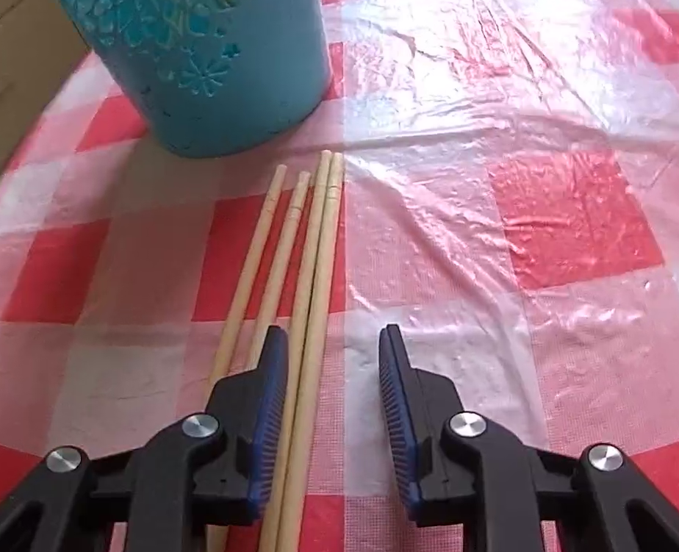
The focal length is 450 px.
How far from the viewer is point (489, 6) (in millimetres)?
224

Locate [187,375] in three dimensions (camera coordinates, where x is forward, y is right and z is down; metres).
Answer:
(0.143, -0.051, 0.034)

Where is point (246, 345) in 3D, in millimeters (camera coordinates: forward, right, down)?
(145, -30, 23)

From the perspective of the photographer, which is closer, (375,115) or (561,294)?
(561,294)

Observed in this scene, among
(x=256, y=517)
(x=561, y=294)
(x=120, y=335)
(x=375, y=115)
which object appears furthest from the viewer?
(x=375, y=115)

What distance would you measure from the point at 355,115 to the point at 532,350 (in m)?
0.129

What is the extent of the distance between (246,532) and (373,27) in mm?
254

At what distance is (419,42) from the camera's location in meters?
0.217

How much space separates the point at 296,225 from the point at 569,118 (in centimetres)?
12.3

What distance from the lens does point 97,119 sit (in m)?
0.248

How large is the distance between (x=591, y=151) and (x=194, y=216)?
16.6 cm

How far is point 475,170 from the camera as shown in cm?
16.3

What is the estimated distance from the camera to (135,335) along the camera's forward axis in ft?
0.513

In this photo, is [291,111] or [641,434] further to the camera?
[291,111]

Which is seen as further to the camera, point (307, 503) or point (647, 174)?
point (647, 174)

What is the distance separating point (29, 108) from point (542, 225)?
144.0cm

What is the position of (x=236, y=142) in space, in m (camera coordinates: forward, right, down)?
(0.194, -0.047, -0.060)

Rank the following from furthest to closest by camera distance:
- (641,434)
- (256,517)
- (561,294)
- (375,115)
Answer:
(375,115) > (561,294) > (641,434) > (256,517)

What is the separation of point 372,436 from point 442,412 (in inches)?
1.53

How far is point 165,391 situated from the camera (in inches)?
5.56

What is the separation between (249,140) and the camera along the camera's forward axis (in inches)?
7.68

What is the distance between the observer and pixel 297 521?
0.111 m

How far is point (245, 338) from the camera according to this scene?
0.146m
